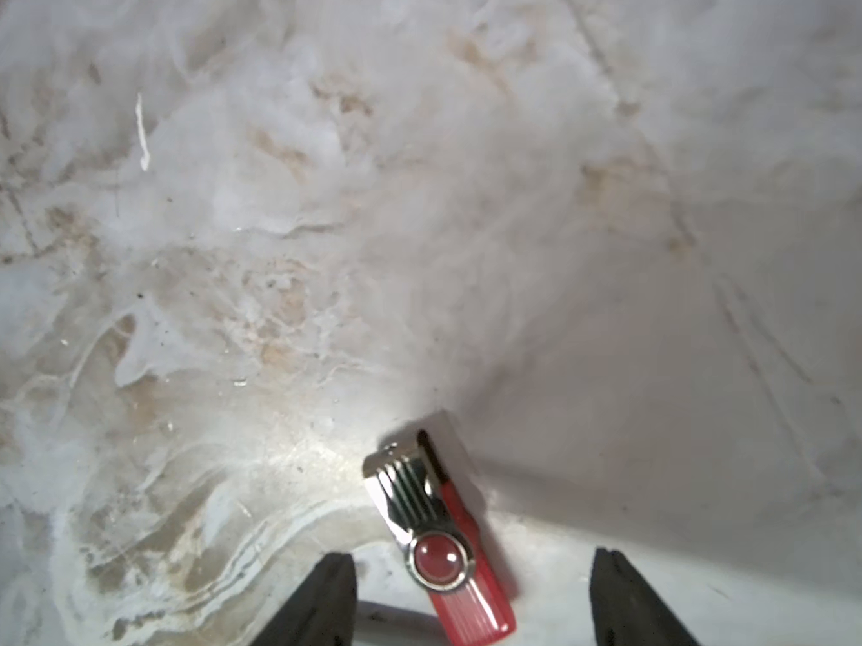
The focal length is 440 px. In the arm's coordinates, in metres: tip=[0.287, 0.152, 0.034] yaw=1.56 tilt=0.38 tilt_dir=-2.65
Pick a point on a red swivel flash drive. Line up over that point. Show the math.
Red swivel flash drive: at (442, 538)
Going straight down, the gripper lands at: (493, 518)
Gap right in the image ≈ -0.012 m
Gap up in the image ≈ 0.000 m
Image right, in the arm's axes = (cos(yaw), sin(yaw)) = (cos(1.56), sin(1.56)) = (0.011, 1.000)
Image up, in the arm's axes = (-sin(yaw), cos(yaw)) = (-1.000, 0.011)
Move = gap right · image right + gap up · image up = -0.012 · (0.011, 1.000) + 0.000 · (-1.000, 0.011) = (0.000, -0.012) m
Target = tip + move = (0.287, 0.152) + (0.000, -0.012) = (0.287, 0.140) m
Length of the move = √(0.000² + (-0.012)²) = 0.012 m
Lined up before the move (within 0.02 m)? 0.012 < 0.02, so yes
